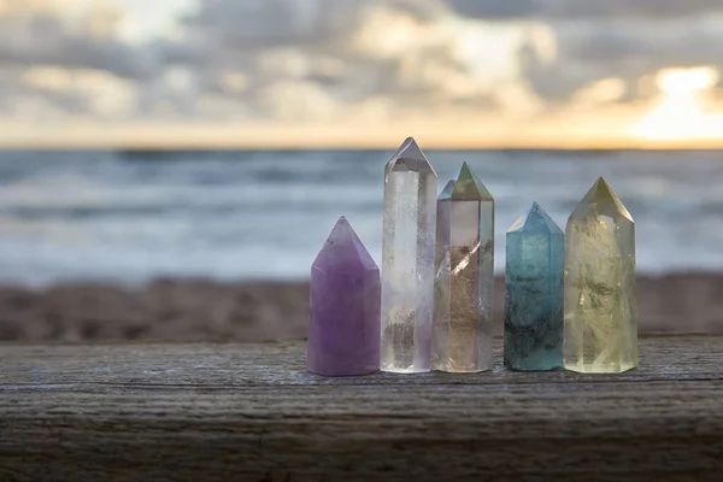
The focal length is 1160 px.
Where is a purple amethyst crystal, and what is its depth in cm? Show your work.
Position in the image: (344, 307)
Endpoints: (342, 375), (344, 217)
Apparent size = √((344 − 342)² + (375 − 217)²) = 158 px
Real size ≈ 5.7 cm
Distance from the camera = focal length × real size / apparent size = 1160 × 5.7 / 158 = 41.8 cm
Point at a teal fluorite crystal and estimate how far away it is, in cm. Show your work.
Position in the image: (534, 293)
Endpoints: (533, 369), (535, 203)
Apparent size = √((535 − 533)² + (369 − 203)²) = 166 px
Real size ≈ 6.0 cm
Distance from the camera = focal length × real size / apparent size = 1160 × 6.0 / 166 = 41.9 cm
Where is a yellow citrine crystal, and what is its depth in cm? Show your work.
Position in the image: (599, 286)
Endpoints: (599, 372), (601, 177)
Apparent size = √((601 − 599)² + (372 − 177)²) = 195 px
Real size ≈ 7.1 cm
Distance from the camera = focal length × real size / apparent size = 1160 × 7.1 / 195 = 42.2 cm
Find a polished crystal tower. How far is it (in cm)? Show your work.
Position in the image: (407, 260)
Endpoints: (405, 371), (410, 137)
Apparent size = √((410 − 405)² + (371 − 137)²) = 234 px
Real size ≈ 8.5 cm
Distance from the camera = focal length × real size / apparent size = 1160 × 8.5 / 234 = 42.1 cm
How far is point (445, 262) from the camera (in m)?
0.421
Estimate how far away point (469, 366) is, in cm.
42.1
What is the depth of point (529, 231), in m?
0.422
